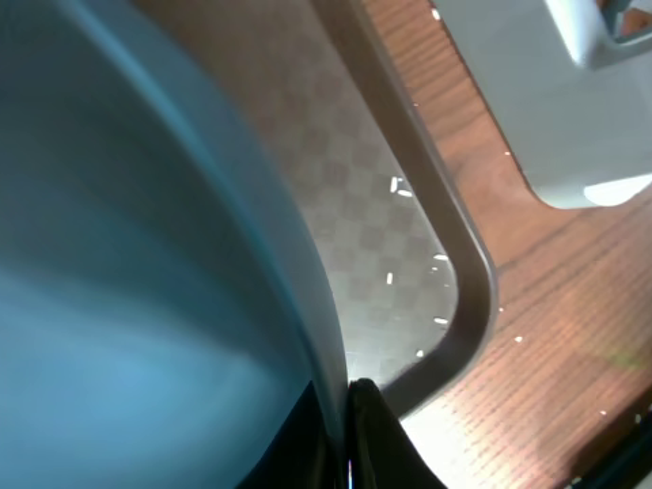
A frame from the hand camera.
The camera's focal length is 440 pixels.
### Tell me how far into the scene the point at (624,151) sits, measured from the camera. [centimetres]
~17.5 centimetres

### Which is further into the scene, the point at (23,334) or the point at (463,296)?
the point at (463,296)

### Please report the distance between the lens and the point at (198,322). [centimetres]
~11.8 centimetres

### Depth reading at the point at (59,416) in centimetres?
~13.1 centimetres

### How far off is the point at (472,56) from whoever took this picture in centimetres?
~21.0 centimetres

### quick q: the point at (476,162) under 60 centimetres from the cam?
yes

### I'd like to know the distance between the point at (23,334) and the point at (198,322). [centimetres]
~5.5 centimetres

